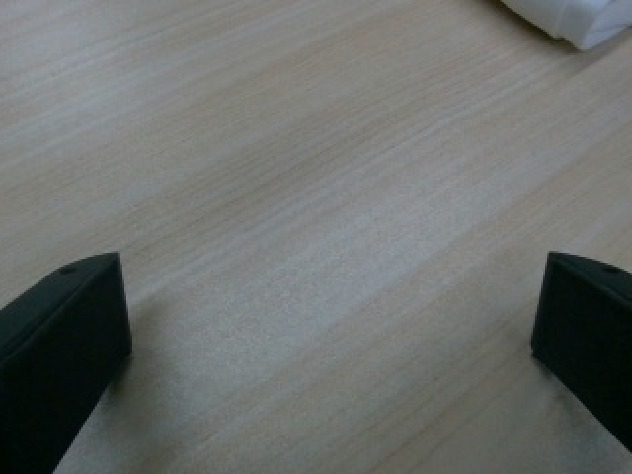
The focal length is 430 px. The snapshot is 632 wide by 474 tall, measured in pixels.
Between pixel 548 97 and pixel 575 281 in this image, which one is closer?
pixel 575 281

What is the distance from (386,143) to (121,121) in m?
0.08

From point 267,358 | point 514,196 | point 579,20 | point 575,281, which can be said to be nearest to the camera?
point 575,281

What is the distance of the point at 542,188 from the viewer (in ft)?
0.40

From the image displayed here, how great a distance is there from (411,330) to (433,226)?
2.9cm

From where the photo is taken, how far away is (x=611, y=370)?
70 millimetres

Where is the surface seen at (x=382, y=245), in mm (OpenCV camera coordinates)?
(17, 2, 111)

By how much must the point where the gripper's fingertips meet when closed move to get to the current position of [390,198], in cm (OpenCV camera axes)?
(1.6, -1.8, 0.4)

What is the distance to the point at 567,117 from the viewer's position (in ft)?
0.44

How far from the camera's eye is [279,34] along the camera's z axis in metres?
0.15

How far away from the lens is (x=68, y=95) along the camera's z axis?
0.13m

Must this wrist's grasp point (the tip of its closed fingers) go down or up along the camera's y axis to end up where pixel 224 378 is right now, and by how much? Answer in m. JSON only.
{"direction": "down", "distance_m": 0.024}

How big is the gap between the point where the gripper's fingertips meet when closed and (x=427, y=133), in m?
0.05

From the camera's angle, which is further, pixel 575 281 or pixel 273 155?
pixel 273 155

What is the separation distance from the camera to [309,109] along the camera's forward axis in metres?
0.13

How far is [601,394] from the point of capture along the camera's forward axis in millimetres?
72

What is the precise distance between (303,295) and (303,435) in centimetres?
3.1

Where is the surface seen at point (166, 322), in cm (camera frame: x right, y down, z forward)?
(-3.5, 2.0, 9.9)

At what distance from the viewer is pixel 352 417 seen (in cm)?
9.2

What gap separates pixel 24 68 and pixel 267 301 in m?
0.11

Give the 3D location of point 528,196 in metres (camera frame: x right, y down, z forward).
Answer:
(0.058, -0.011, 0.120)

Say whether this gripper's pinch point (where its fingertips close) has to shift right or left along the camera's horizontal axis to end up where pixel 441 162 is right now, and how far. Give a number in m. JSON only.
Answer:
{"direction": "right", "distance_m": 0.031}

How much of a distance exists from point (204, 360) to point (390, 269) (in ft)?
0.16

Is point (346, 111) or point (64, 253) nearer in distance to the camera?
point (64, 253)

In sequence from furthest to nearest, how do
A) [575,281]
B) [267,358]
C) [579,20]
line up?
[579,20] > [267,358] > [575,281]

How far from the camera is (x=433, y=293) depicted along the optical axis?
0.11 m

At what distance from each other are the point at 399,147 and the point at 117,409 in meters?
0.10
